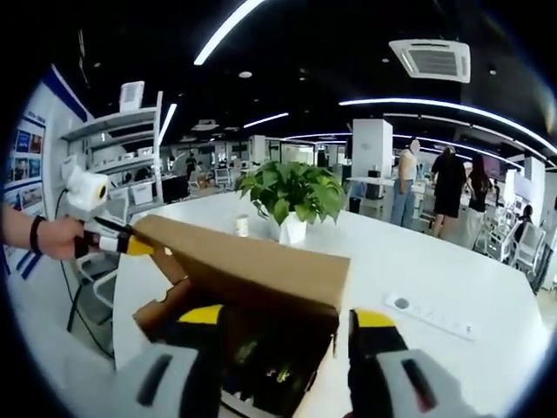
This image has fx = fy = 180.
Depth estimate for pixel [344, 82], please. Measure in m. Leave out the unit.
2.68
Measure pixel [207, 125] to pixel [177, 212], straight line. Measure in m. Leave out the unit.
5.21
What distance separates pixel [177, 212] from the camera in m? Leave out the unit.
1.10
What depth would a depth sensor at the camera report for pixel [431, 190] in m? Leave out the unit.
2.12
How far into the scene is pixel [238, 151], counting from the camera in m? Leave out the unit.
5.96
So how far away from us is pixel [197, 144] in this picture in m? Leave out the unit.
5.37
